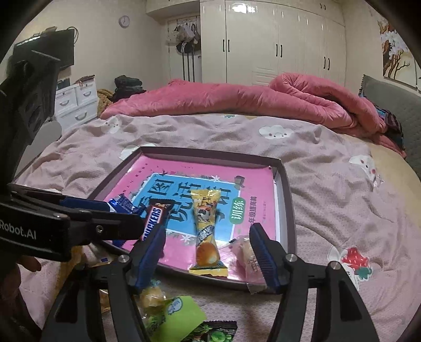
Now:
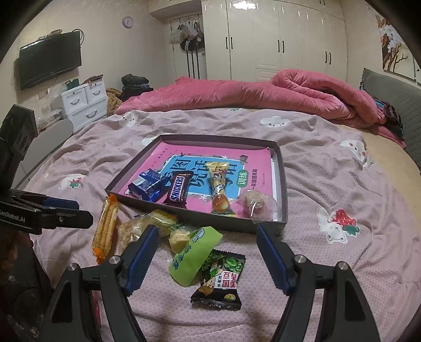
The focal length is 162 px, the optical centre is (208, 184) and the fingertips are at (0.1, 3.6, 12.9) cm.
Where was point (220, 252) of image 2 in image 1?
[205, 323]
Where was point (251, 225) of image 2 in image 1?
[246, 289]
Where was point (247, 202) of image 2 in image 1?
[243, 256]
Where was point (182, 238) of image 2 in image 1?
[155, 302]
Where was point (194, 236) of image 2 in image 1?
[170, 305]
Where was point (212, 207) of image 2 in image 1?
[196, 259]
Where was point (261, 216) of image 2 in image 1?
[259, 279]
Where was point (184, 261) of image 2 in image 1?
[157, 335]
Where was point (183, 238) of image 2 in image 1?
[157, 302]
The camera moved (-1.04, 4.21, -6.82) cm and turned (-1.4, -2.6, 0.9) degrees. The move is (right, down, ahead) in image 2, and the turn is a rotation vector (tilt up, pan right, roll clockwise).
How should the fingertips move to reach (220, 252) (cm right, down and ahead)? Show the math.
In image 1: (205, 323)
Lens distortion: too large to triangulate
Estimated depth ≈ 17.7 cm
Right of the camera ≈ 1.4 cm
Down from the camera ≈ 8.1 cm
Offset = (right, down, depth) − fingertips = (1.4, 8.1, 17.7) − (0.1, 3.6, 12.9) = (1.3, 4.5, 4.8) cm
Between the fingers? no
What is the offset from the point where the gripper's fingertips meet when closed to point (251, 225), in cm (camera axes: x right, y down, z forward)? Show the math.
In image 1: (246, 289)
Lens distortion: too large to triangulate
Estimated depth ≈ 19.6 cm
Right of the camera ≈ 5.5 cm
Down from the camera ≈ 5.2 cm
Offset = (right, down, depth) − fingertips = (5.5, 5.2, 19.6) − (0.1, 3.6, 12.9) = (5.4, 1.6, 6.7) cm
Between the fingers? no
